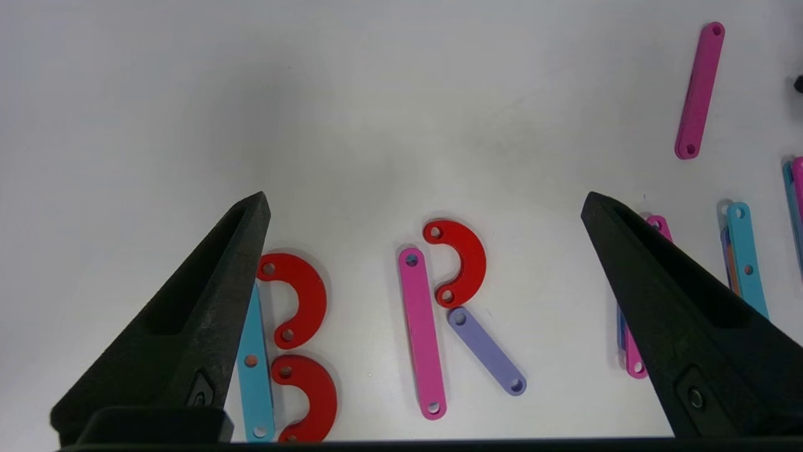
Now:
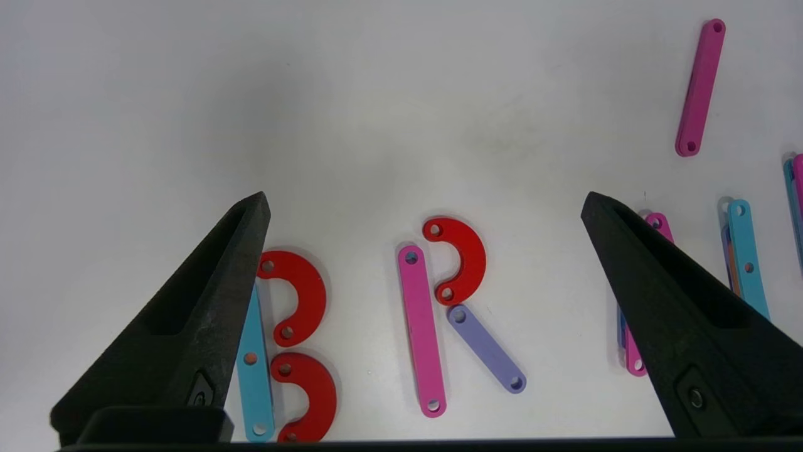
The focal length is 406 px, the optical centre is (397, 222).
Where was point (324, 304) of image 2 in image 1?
[325, 307]
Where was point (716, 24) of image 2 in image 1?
[715, 27]
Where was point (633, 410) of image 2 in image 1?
[633, 413]
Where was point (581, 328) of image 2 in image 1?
[581, 330]
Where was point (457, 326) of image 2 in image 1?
[457, 328]
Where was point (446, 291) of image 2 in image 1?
[447, 293]
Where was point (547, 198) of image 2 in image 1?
[547, 201]
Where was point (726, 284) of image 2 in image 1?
[726, 284]
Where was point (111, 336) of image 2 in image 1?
[112, 339]
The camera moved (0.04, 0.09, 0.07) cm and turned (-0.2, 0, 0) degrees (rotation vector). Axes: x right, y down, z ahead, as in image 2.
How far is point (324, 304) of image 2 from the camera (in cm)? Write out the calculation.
Same point in image 1: (325, 307)
Lens distortion: small
Without the rotation = (325, 307) rotated by (0.2, 0, 0) degrees = (325, 306)
Disparity in y = 306 - 304 = 2 px, too small to triangulate
Depth by eye ~ 29.9 cm
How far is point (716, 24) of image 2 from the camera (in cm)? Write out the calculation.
Same point in image 1: (715, 27)
Lens distortion: small
Without the rotation = (715, 27) rotated by (0.2, 0, 0) degrees = (716, 25)
Disparity in y = 25 - 24 = 1 px, too small to triangulate
Depth by eye ~ 35.9 cm
